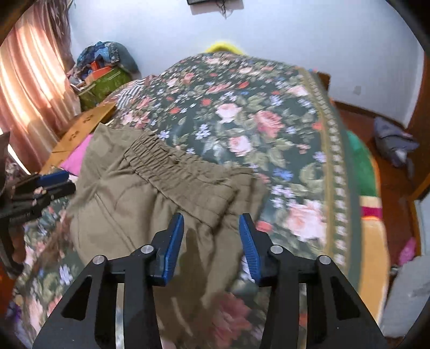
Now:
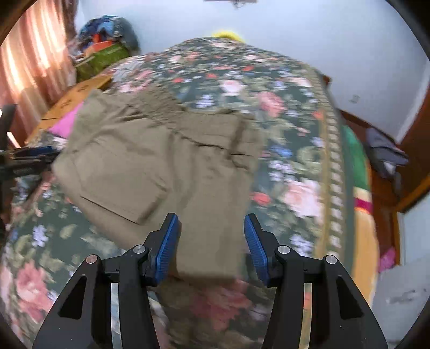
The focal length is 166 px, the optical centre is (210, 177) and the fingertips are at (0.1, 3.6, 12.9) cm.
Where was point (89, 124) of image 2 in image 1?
[97, 164]
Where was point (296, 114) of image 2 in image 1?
[295, 130]
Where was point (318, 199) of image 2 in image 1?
[321, 219]
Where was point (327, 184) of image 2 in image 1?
[331, 201]
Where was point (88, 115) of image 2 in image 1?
[95, 154]
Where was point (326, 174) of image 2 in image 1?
[329, 190]
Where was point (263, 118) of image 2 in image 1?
[262, 142]
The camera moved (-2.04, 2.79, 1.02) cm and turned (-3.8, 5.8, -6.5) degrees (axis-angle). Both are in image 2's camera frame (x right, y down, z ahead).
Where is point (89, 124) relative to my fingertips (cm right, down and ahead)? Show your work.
Match in image 1: (97, 164)
Lens distortion: too large to triangulate
Estimated depth ≈ 20.1 cm
Right of the camera ≈ -19.2 cm
Down from the camera ≈ -8.4 cm
From the fingertips = (right, down, depth) − fingertips = (-19.2, -8.4, 20.1) − (0.1, 3.6, 12.9) = (-19.3, -12.0, 7.2) cm
Between the fingers? no
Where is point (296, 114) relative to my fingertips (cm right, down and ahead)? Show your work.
Match in image 1: (295, 130)
Lens distortion: too large to triangulate
Estimated depth ≈ 23.8 cm
Right of the camera ≈ 14.5 cm
Down from the camera ≈ -10.7 cm
From the fingertips = (right, down, depth) − fingertips = (14.5, -10.7, 23.8) − (0.1, 3.6, 12.9) = (14.4, -14.3, 10.9) cm
Between the fingers? no
